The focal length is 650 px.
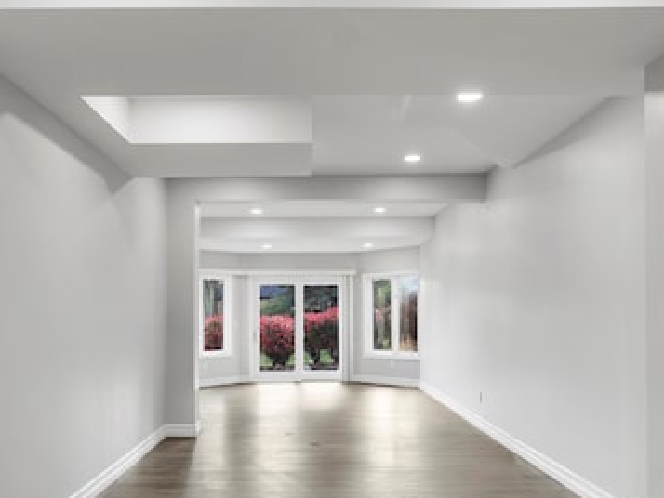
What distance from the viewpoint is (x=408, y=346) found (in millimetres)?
11485

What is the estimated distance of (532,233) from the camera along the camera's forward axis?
5370 mm

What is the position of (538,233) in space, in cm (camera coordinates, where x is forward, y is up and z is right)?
(523, 11, 163)

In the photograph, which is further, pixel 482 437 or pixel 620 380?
pixel 482 437

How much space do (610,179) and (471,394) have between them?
12.9ft

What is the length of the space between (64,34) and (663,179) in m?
2.58

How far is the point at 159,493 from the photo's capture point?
4.20m

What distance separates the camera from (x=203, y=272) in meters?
11.7

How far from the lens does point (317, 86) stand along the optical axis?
3316 mm

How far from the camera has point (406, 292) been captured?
1166 centimetres

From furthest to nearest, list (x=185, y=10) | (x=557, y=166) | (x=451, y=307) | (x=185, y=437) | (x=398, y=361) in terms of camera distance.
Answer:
1. (x=398, y=361)
2. (x=451, y=307)
3. (x=185, y=437)
4. (x=557, y=166)
5. (x=185, y=10)

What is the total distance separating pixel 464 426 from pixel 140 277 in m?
3.86

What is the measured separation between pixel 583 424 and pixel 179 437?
3.75 meters

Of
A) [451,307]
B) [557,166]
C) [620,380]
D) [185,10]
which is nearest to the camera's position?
[185,10]

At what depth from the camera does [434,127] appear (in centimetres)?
504

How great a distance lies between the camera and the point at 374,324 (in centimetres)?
1221

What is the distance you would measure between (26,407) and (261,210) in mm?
5261

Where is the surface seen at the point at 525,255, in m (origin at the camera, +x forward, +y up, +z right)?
(5.53, -0.07, 1.62)

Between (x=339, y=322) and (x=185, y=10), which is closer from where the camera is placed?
(x=185, y=10)

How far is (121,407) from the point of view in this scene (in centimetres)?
484

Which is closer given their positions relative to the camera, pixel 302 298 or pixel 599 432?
pixel 599 432

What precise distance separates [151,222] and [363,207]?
2.94 m

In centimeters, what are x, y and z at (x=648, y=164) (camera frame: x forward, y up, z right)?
(304, 37, 143)
